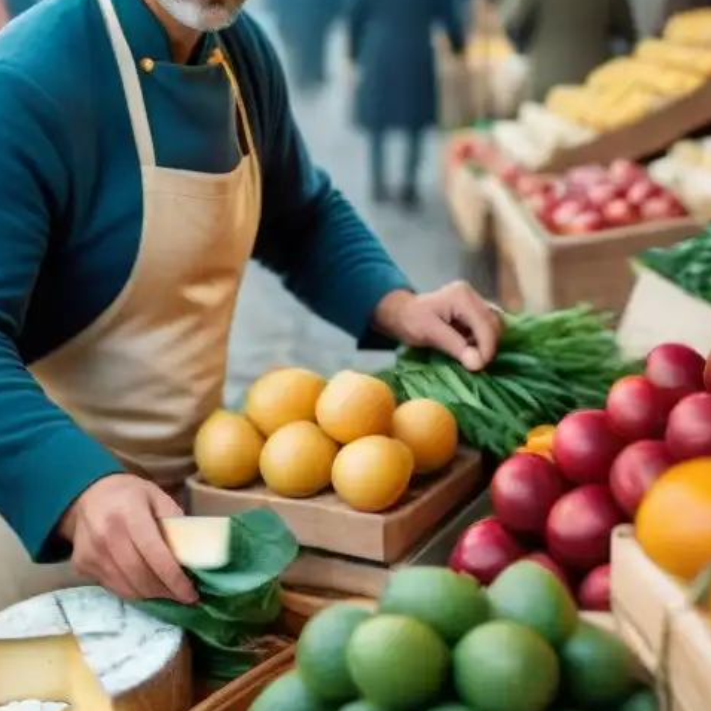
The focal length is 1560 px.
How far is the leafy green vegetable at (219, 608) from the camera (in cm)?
199.2
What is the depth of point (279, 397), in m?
2.49
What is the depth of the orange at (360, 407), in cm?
240.2
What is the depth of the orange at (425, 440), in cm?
240.8
